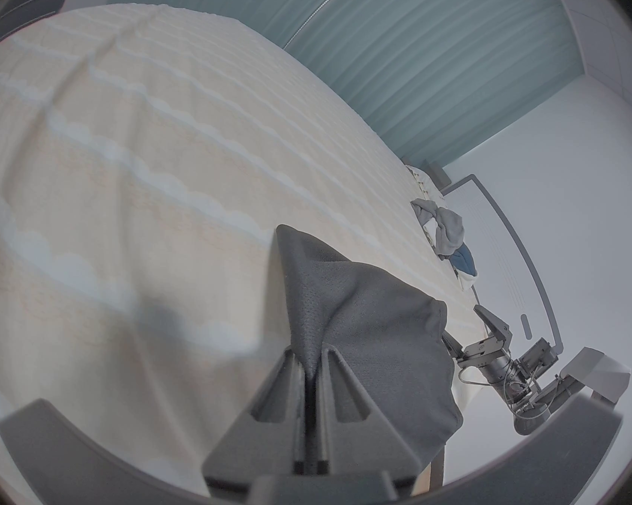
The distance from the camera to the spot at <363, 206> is 302 millimetres.
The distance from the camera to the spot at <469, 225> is 1203 millimetres.
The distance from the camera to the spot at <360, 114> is 1283 millimetres.
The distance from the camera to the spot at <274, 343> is 107 millimetres.
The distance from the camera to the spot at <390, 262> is 283 millimetres.
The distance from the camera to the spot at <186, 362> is 71 millimetres.
